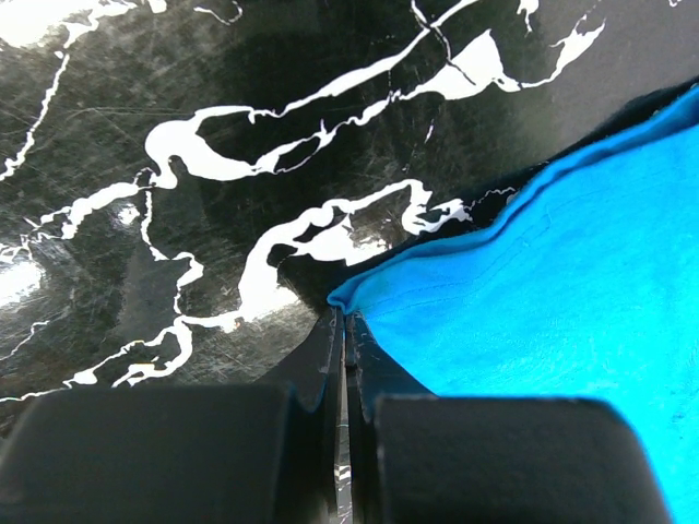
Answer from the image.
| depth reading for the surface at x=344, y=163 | 4.7 in |
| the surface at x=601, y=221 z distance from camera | 5.8 in |
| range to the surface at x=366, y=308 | 5.9 in |
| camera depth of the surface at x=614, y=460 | 1.2 in |
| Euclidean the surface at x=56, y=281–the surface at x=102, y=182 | 1.4 in |
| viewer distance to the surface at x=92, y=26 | 3.5 in |
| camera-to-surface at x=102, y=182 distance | 4.3 in |
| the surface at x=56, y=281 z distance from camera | 4.8 in |
